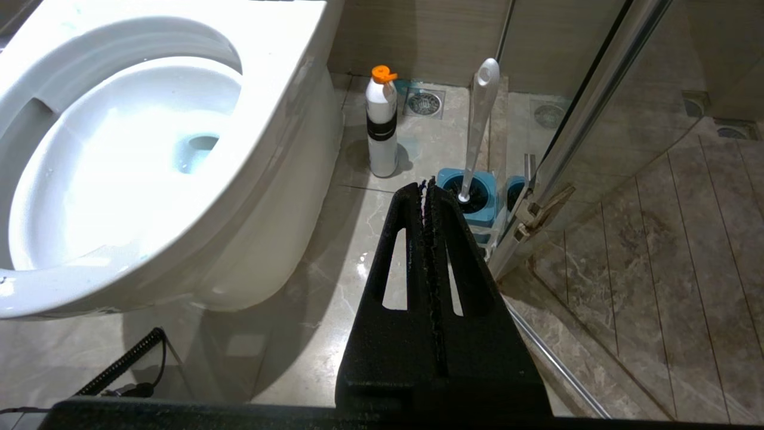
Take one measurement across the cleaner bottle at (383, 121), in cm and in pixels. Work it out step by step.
Real size: about 5.7 cm
Endpoints: (366, 121), (396, 121)
Size in pixels = 396 - 366 = 30 px
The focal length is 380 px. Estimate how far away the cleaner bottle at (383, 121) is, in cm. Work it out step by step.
Depth = focal length * real size / size in pixels = 380 * 5.7 / 30 = 72.2 cm
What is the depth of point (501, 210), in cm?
61.3
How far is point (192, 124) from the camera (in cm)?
63.0
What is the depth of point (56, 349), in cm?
71.0
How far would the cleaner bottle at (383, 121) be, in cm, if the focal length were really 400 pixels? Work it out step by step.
Depth = focal length * real size / size in pixels = 400 * 5.7 / 30 = 76.0 cm
